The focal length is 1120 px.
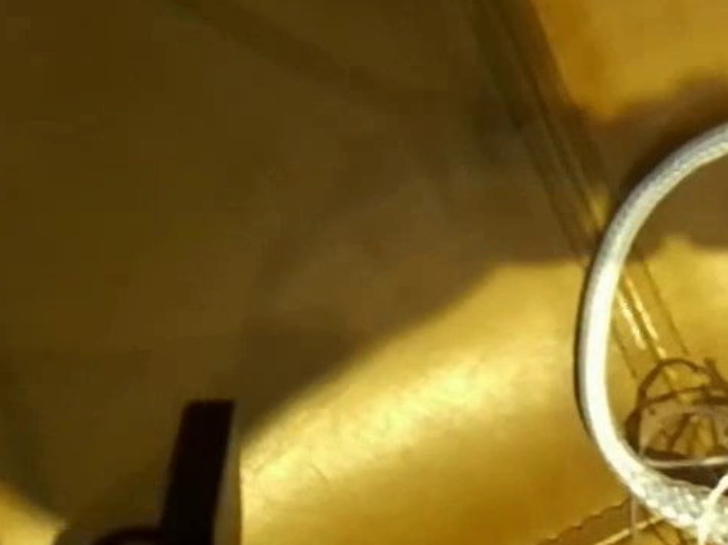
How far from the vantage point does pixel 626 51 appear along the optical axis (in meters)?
0.22

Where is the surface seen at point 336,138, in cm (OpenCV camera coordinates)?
(-0.5, -2.6, 22.1)

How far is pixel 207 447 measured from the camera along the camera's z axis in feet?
0.45

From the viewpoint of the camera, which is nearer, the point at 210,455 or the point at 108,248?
the point at 210,455

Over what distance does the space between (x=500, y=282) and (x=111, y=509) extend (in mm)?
99

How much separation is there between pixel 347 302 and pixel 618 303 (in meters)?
0.06

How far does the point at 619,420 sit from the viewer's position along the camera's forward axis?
9.86 inches

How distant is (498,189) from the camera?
229mm

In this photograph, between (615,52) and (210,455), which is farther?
(615,52)

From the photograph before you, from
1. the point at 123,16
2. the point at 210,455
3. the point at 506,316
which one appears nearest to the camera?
the point at 210,455

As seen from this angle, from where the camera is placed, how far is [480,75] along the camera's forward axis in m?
0.22

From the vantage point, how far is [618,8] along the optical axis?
0.709 feet

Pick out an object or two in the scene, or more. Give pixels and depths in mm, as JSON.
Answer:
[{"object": "tan leather seat", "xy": [411, 429], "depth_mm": 247}]

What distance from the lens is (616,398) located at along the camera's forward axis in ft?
0.82

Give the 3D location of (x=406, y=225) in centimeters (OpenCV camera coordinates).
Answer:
(0.9, -0.9, 23.0)

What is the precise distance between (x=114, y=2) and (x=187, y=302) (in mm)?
61

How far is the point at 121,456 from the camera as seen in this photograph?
0.24m

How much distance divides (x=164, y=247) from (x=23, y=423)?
0.05 m
